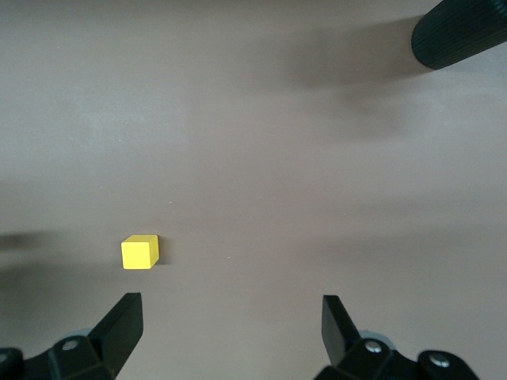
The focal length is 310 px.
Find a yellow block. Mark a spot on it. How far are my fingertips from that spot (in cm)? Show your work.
Where the fingertips would meet: at (235, 302), depth ≈ 16.4 cm
Yellow block: at (139, 248), depth ≈ 52.9 cm
Forward = object depth − fingertip depth = 52.9 − 16.4 = 36.5 cm
Right of the fingertips ≈ -18.9 cm
Down from the fingertips ≈ 4.0 cm
Total distance = √(forward² + right² + down²) = √(36.5² + (-18.9)² + 4.0²) = 41.3 cm
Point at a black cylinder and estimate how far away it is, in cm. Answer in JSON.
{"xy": [458, 29], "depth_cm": 39.4}
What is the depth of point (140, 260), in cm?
53.1
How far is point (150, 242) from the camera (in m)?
0.539
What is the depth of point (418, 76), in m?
0.533
